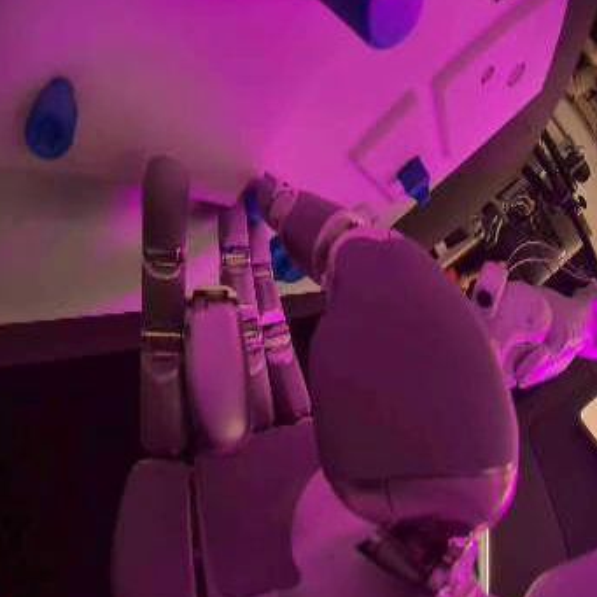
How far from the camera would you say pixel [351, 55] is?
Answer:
3.1 in
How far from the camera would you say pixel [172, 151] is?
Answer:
3.2 in
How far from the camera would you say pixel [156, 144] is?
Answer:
2.9 in
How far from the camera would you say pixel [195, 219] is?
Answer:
4.8 in
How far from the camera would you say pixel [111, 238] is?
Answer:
3.9 in
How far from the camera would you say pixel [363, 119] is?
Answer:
4.5 in
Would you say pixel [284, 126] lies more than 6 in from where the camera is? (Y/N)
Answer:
N
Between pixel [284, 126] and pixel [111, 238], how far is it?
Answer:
3.9 in
